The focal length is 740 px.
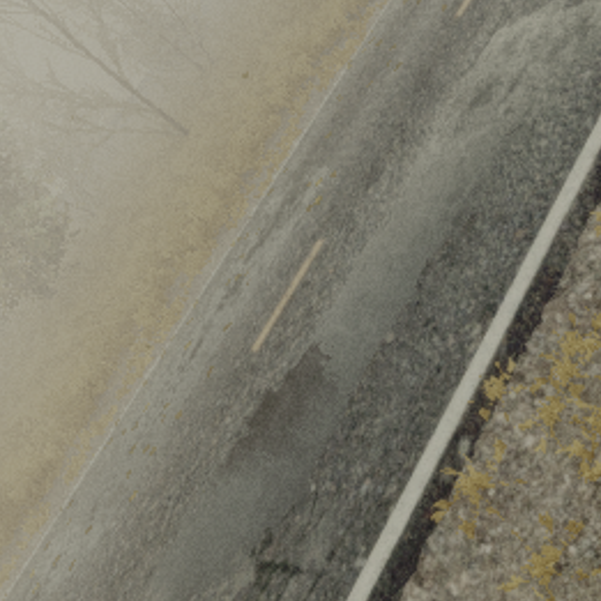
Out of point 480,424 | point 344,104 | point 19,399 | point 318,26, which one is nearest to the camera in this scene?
point 480,424

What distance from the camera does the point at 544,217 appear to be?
554 cm

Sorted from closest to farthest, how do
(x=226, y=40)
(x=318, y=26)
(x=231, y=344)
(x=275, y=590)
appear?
(x=275, y=590) < (x=231, y=344) < (x=318, y=26) < (x=226, y=40)

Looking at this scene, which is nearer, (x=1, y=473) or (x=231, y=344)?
(x=231, y=344)

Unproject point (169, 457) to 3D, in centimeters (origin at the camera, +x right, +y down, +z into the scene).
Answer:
(-143, 177, 871)

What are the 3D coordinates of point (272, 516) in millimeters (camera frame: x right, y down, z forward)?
(-194, 1787, 6239)

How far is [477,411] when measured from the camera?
16.6 feet

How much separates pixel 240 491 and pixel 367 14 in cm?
1042

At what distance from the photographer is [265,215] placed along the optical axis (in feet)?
36.9

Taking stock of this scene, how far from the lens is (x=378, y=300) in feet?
22.3

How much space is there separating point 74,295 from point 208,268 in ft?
31.4

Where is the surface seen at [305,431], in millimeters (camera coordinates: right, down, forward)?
(74, 1148, 6566)

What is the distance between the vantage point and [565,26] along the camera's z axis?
22.5 feet

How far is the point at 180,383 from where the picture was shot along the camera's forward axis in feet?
32.5

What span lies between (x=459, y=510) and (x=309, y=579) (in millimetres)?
1334

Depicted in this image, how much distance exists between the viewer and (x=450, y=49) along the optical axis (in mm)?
8795

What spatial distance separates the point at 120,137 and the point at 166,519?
32116 mm

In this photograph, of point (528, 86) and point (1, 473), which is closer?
point (528, 86)

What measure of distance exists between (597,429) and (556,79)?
368 cm

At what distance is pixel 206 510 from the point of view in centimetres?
722

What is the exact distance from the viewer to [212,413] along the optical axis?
27.5 feet

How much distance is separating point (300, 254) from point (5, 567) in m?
7.20
